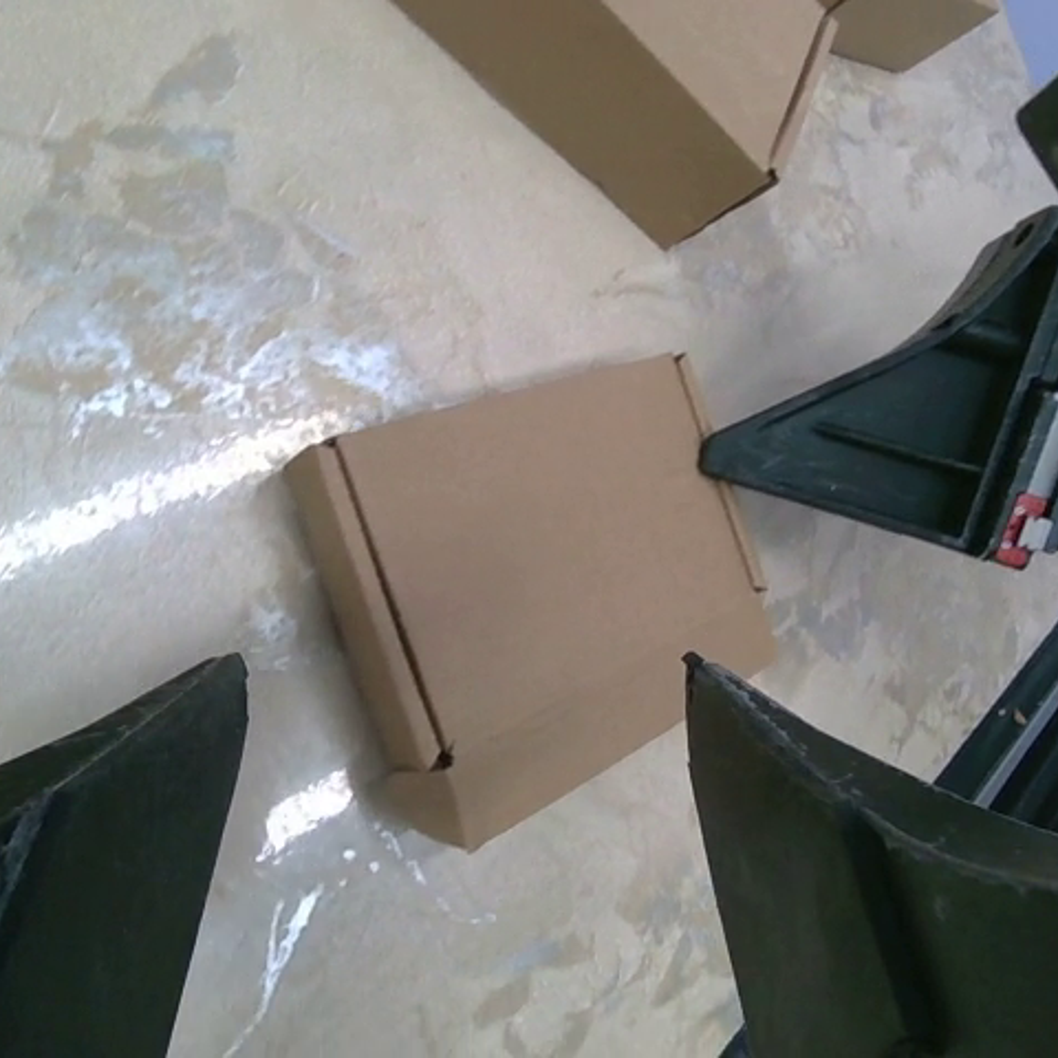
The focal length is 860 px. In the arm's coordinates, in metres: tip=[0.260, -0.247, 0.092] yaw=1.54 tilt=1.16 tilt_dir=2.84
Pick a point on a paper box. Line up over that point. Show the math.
Paper box: at (889, 45)
Going straight down, the gripper lands at: (302, 700)
Gap right in the image ≈ 0.262 m
Gap up in the image ≈ 0.317 m
Image right, in the arm's axes = (cos(yaw), sin(yaw)) = (cos(1.54), sin(1.54)) = (0.031, 1.000)
Image up, in the arm's axes = (-sin(yaw), cos(yaw)) = (-1.000, 0.031)
Move = gap right · image right + gap up · image up = 0.262 · (0.031, 1.000) + 0.317 · (-1.000, 0.031) = (-0.309, 0.272) m
Goal = tip + move = (0.260, -0.247) + (-0.309, 0.272) = (-0.049, 0.025) m
Distance to move = √((-0.309)² + 0.272²) = 0.412 m
Lined up to begin with (within 0.02 m)? 0.412 ≥ 0.02, so no
